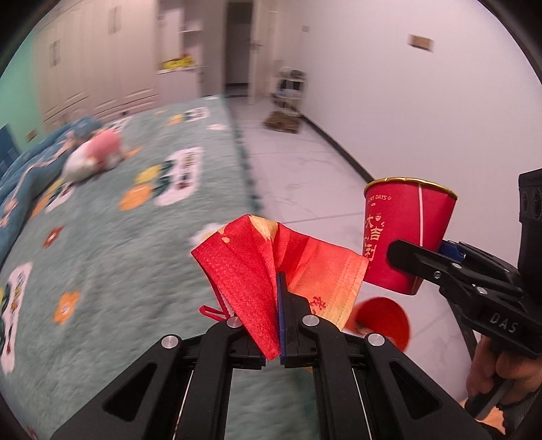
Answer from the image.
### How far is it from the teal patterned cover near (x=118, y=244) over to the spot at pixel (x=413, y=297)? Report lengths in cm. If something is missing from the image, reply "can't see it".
I'd say 119.5 cm.

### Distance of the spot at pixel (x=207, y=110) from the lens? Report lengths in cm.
Roughly 88.3 cm.

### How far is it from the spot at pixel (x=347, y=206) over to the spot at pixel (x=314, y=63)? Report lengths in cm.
They're about 174.1 cm apart.

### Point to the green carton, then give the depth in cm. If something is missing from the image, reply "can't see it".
can't see it

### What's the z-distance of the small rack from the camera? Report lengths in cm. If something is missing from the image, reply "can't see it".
I'd say 206.3 cm.

